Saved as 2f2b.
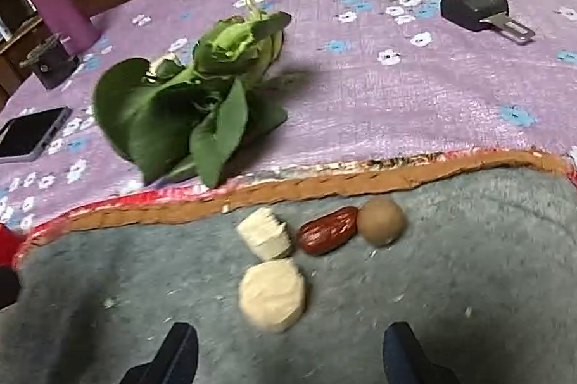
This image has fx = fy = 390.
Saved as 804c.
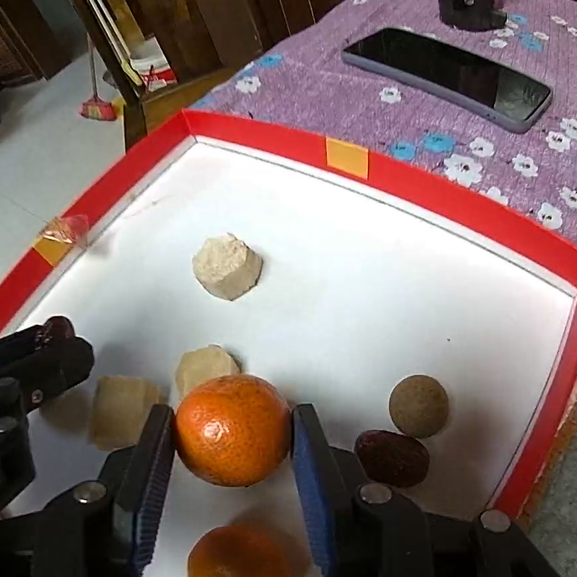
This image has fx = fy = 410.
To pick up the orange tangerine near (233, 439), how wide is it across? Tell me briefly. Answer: Somewhere near 0.03 m.
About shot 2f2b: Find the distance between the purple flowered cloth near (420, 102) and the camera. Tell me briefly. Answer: Looks like 0.23 m.
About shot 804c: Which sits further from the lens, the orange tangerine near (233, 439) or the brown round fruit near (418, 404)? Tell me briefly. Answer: I'd go with the brown round fruit.
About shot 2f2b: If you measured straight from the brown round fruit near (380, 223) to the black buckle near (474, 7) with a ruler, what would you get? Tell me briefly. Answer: Around 0.22 m, point to point.
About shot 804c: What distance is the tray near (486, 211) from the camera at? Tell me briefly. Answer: About 0.15 m.
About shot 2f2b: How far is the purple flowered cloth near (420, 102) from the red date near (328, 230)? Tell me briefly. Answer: I'd say 0.12 m.
